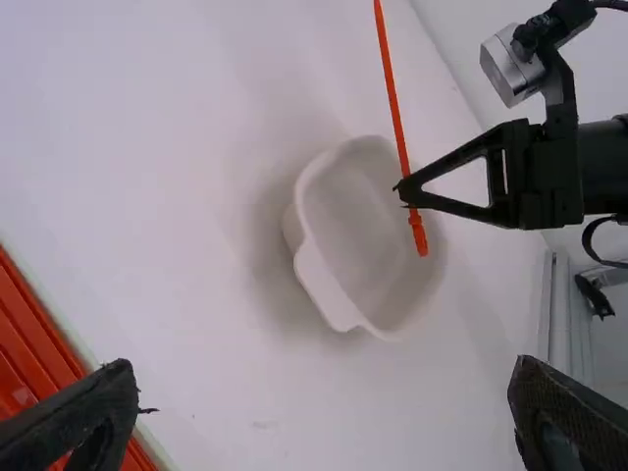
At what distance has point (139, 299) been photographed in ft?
0.64

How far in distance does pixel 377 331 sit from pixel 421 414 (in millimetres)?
119

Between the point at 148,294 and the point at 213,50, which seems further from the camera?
the point at 213,50

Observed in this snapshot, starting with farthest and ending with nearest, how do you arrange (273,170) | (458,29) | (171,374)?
(458,29), (273,170), (171,374)

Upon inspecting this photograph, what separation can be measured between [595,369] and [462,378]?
1.292 ft

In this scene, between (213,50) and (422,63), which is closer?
(213,50)

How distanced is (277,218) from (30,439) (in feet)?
0.75

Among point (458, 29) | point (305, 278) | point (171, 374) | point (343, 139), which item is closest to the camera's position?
point (171, 374)

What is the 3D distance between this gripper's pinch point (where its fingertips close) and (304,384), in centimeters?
16.4

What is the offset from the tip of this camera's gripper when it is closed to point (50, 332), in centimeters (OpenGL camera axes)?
(-11.1, -0.3, -5.9)

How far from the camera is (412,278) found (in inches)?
14.41

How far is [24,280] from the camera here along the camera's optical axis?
0.15 metres

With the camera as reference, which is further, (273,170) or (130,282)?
(273,170)

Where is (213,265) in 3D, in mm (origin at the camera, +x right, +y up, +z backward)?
(-66, -16, -232)

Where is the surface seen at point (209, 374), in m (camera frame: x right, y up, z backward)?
(-0.061, -0.073, -0.205)

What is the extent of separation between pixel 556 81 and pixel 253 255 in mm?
215

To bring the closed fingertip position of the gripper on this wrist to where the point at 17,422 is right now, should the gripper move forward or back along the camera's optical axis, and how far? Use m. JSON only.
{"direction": "back", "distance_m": 0.031}

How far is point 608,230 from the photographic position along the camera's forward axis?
80.5 centimetres

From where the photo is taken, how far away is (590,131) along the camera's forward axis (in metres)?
0.22

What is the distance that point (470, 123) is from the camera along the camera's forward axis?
2.600 feet

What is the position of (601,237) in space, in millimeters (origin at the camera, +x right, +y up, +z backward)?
(599, 3, -815)

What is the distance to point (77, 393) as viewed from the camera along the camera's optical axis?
0.07 meters

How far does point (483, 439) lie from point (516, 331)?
21.8 cm

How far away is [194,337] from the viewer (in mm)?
207

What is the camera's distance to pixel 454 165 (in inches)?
10.08

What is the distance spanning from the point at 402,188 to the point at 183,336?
172mm

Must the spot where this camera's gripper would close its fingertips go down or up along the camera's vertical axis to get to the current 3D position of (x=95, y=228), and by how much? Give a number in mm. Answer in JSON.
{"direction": "up", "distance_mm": 40}
